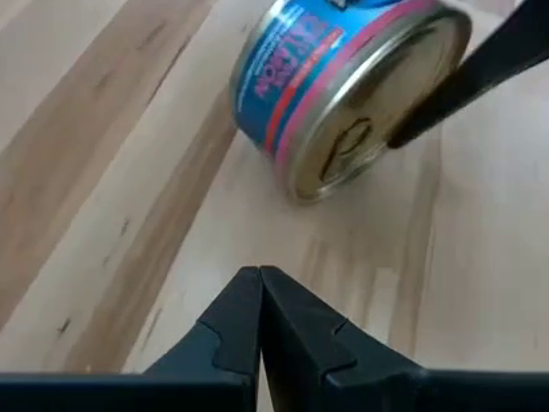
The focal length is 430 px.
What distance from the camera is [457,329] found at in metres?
0.184

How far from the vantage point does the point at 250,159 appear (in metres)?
0.201

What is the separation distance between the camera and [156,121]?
0.200 m

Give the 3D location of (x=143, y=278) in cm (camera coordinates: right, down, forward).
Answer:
(-5.1, 2.8, 16.2)

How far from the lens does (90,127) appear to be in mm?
189

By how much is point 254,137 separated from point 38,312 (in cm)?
10.2

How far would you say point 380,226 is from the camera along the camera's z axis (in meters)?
0.199

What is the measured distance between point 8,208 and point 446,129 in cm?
21.5

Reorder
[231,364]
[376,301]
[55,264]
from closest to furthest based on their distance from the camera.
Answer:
[231,364], [55,264], [376,301]

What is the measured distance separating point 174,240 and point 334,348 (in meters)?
0.119

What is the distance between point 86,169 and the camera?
0.586 ft

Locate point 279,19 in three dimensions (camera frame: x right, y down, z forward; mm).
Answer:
(1, -62, 145)

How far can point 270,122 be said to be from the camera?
0.149 metres

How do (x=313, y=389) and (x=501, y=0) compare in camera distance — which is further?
(x=501, y=0)

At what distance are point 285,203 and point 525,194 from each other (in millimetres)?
124

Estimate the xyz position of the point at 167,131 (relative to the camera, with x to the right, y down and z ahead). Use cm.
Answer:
(-5.0, -3.5, 19.8)

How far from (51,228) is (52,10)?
0.431 ft

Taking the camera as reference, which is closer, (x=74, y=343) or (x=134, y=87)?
(x=74, y=343)

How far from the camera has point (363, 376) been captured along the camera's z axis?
2.26 inches

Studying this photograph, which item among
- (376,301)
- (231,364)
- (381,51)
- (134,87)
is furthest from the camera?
(134,87)

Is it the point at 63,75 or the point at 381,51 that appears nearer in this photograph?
the point at 381,51

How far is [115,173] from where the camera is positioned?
0.181m
